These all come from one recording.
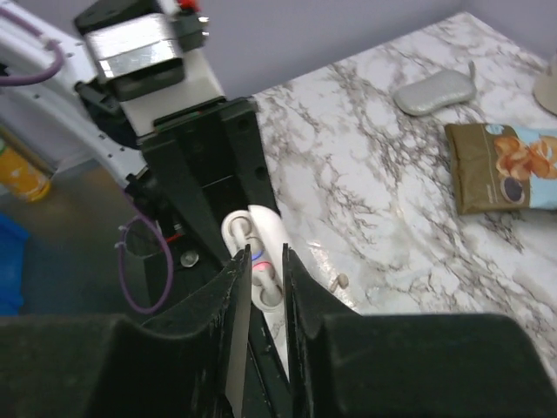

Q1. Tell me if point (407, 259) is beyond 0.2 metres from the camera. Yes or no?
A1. Yes.

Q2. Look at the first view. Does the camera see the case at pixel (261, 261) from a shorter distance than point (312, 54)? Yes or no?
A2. Yes.

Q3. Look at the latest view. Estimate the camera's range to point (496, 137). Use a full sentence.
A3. Point (496, 137) appears at a camera distance of 0.555 metres.

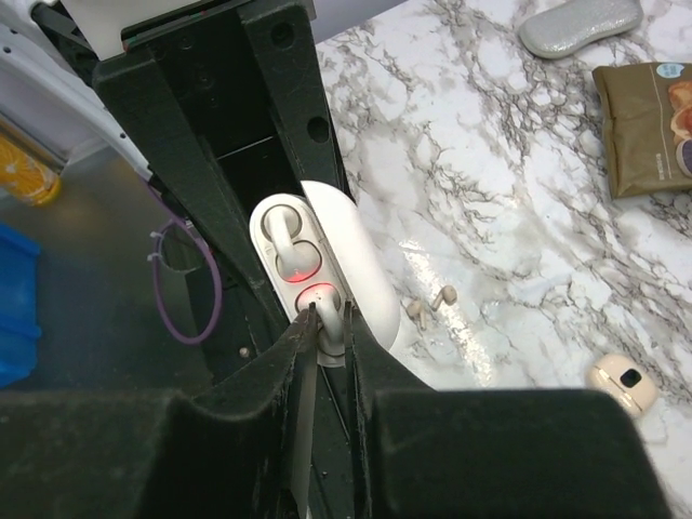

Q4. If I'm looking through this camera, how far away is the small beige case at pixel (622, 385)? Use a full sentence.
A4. Seen from the camera, the small beige case at pixel (622, 385) lies at a depth of 0.373 metres.

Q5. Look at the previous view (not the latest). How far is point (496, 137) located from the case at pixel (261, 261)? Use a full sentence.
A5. Going straight from point (496, 137) to the case at pixel (261, 261) covers 0.528 metres.

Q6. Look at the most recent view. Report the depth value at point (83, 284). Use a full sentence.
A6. The range from the camera to point (83, 284) is 0.584 metres.

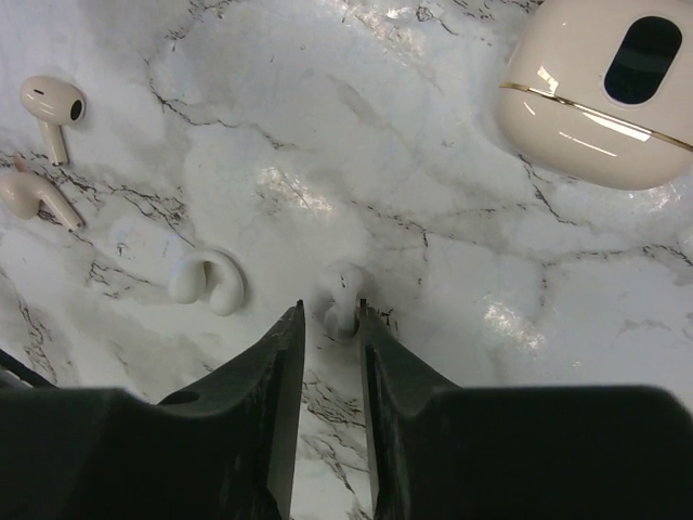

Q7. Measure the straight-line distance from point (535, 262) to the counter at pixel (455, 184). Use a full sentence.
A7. The estimated distance from the counter at pixel (455, 184) to point (535, 262) is 0.037 metres.

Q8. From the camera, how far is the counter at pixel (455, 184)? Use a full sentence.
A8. The counter at pixel (455, 184) sits 0.137 metres from the camera.

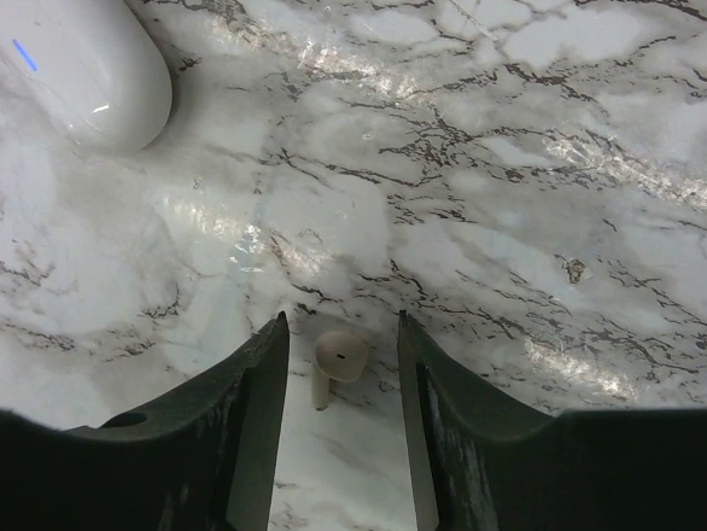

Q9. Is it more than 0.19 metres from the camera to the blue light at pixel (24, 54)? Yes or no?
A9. No.

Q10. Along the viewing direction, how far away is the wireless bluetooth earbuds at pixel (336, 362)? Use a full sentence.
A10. The distance between the lens and the wireless bluetooth earbuds at pixel (336, 362) is 0.158 metres.

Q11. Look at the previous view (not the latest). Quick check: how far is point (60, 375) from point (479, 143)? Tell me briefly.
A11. Straight-line distance, point (60, 375) to point (479, 143): 0.209 metres.

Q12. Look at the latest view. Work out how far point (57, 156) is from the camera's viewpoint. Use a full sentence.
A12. The depth of point (57, 156) is 0.165 metres.

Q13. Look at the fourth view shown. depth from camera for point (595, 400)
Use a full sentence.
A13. Seen from the camera, point (595, 400) lies at a depth of 0.144 metres.

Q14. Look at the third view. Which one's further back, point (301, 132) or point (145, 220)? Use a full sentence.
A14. Given point (301, 132) and point (145, 220), the farther one from the lens is point (145, 220).

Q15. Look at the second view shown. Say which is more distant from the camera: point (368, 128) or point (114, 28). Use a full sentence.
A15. Out of point (368, 128) and point (114, 28), the one further from the camera is point (368, 128).

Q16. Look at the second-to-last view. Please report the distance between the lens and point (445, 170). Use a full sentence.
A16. Point (445, 170) lies at roughly 0.137 metres from the camera.

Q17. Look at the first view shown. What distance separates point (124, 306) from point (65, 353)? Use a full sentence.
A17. The distance from point (124, 306) to point (65, 353) is 0.573 metres.

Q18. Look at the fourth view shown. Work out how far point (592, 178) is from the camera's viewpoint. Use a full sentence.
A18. Point (592, 178) is at a depth of 0.129 metres.

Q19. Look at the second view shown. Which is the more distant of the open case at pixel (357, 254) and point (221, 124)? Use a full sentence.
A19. Between the open case at pixel (357, 254) and point (221, 124), the greater distance from the camera belongs to point (221, 124).

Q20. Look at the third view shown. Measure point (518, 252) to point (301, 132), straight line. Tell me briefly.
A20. Straight-line distance, point (518, 252) to point (301, 132): 0.082 metres.

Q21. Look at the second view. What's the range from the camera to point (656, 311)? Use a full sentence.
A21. The distance from the camera to point (656, 311) is 0.414 metres.

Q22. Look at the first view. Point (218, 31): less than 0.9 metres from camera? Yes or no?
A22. Yes.

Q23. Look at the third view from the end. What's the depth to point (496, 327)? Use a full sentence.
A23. Point (496, 327) appears at a camera distance of 0.442 metres.

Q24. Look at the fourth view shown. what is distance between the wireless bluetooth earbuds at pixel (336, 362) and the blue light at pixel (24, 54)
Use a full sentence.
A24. The vector from the wireless bluetooth earbuds at pixel (336, 362) to the blue light at pixel (24, 54) has a length of 0.127 metres.

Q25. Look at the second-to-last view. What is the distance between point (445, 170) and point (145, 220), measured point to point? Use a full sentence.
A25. The direct distance between point (445, 170) and point (145, 220) works out to 0.114 metres.

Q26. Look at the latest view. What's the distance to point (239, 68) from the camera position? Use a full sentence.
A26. Along the camera's viewing axis, point (239, 68) is 0.144 metres out.

